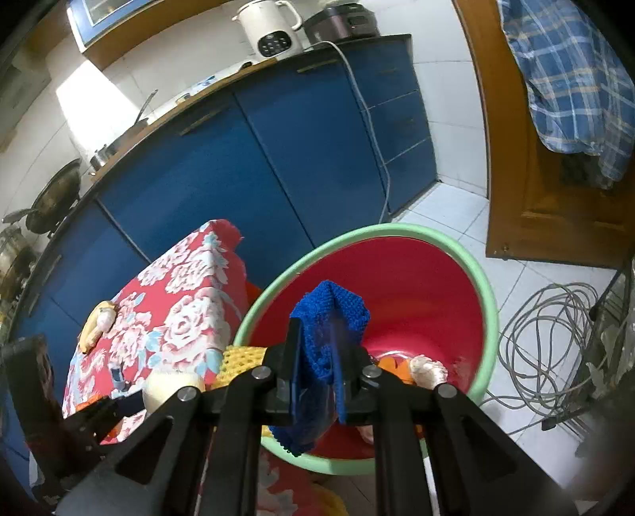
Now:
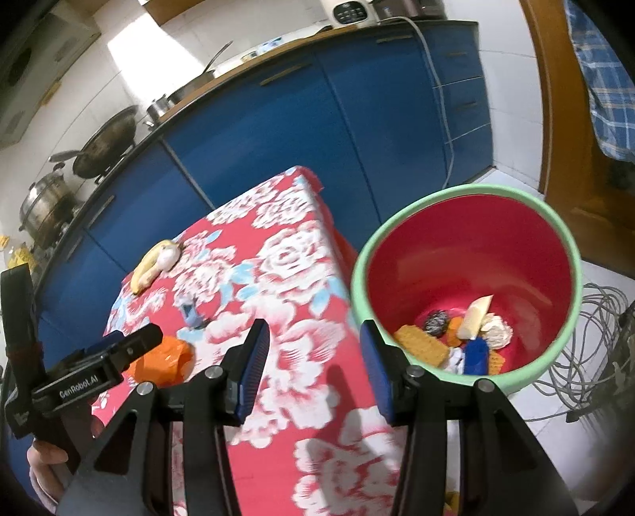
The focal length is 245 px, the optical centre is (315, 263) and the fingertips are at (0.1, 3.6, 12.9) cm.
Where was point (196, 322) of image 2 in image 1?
[122, 385]
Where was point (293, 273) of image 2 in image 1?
[184, 343]
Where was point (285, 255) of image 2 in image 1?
[182, 324]
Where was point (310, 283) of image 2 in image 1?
[194, 355]
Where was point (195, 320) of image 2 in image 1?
[120, 383]
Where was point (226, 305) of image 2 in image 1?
[141, 370]
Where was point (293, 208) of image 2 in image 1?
[196, 273]
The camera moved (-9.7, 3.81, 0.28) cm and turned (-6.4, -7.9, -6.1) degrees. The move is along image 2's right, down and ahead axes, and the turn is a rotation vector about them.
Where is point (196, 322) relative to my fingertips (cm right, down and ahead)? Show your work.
Match in image 1: (122, 385)
Lens distortion: too large to triangulate
Estimated depth ≈ 25.5 cm
Right of the camera ≈ -13.9 cm
Down from the camera ≈ 6.9 cm
From the fingertips = (right, down, depth) - fingertips = (-13.9, 6.9, 25.5) - (0.1, 3.6, 12.9) = (-14.0, 3.3, 12.6) cm
Between the fingers? no
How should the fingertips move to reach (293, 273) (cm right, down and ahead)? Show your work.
Match in image 1: (184, 343)
Lens distortion: too large to triangulate
Estimated depth ≈ 26.1 cm
Right of the camera = (x - centre x) × depth / focal length = (293 - 315) × 26.1 / 245 = -2.3 cm
Down from the camera = (y - centre y) × depth / focal length = (273 - 263) × 26.1 / 245 = 1.1 cm
From the fingertips = (right, down, depth) - fingertips = (-2.3, 1.1, 26.1) - (0.1, 3.6, 12.9) = (-2.4, -2.5, 13.2) cm
Between the fingers? no
